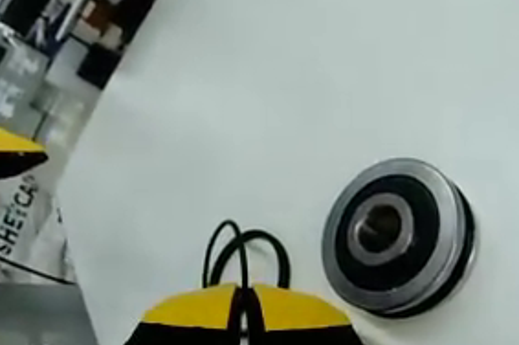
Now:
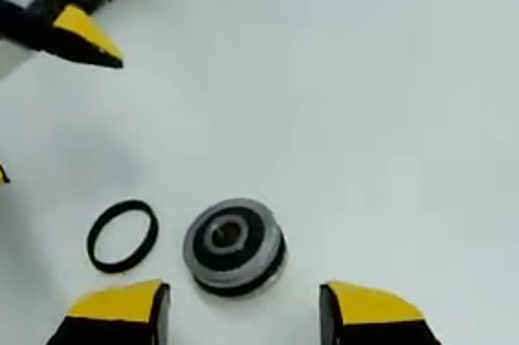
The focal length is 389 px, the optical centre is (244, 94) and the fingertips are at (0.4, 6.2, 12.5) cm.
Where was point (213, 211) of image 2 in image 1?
[342, 209]
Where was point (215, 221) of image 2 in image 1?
[355, 218]
